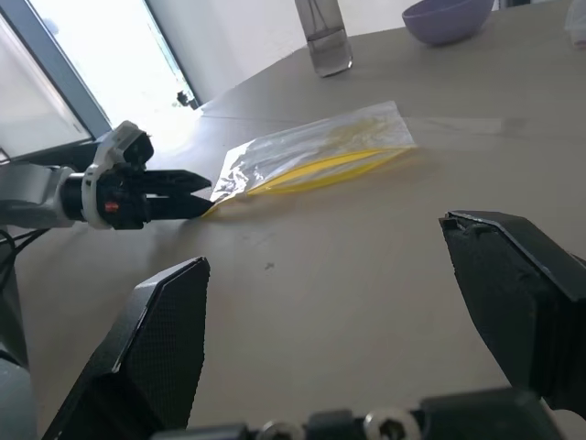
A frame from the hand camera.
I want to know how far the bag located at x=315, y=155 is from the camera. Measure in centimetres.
39.8 cm
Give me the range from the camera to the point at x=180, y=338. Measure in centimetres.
8.0 cm
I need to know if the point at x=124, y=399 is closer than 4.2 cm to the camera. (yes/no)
no
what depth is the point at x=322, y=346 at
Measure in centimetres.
20.6 cm
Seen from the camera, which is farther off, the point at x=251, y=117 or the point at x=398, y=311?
the point at x=251, y=117
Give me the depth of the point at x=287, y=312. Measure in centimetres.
23.7 cm
